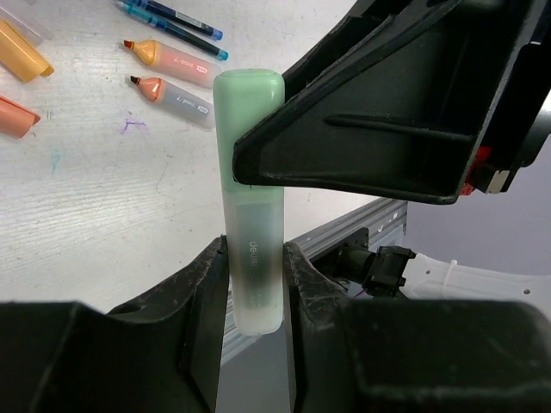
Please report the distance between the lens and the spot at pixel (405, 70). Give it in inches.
4.3 inches
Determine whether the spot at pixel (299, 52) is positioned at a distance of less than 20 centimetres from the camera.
No
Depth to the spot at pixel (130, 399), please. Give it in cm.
5.2 centimetres
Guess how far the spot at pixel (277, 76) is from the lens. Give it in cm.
11.7 centimetres
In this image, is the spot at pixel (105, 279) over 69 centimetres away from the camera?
No
